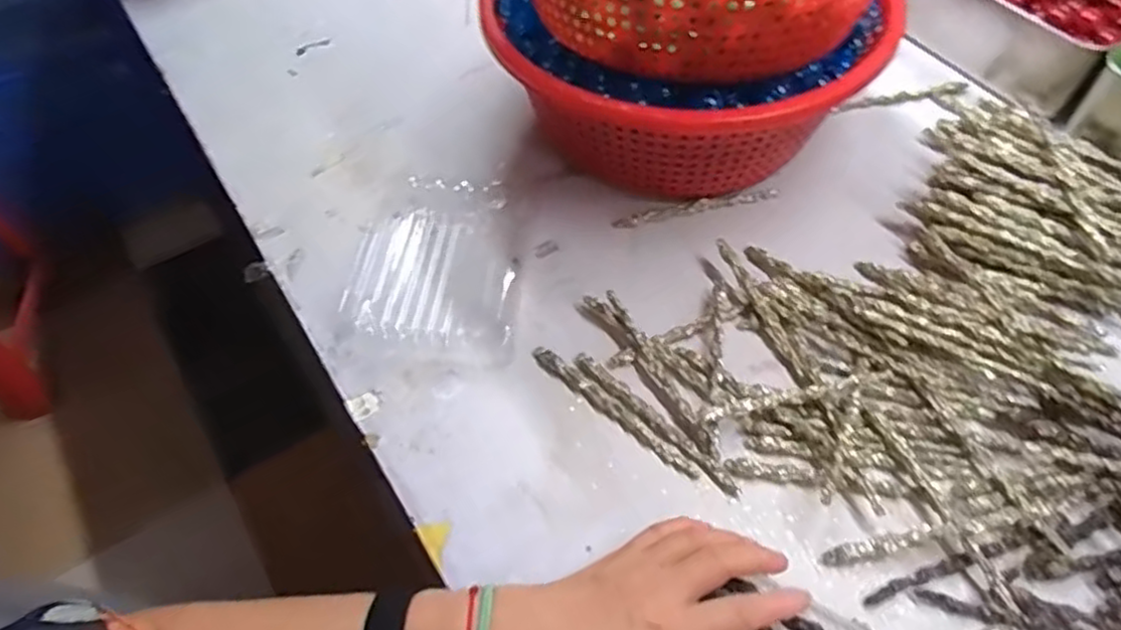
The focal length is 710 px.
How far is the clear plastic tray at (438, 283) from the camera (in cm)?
60.9
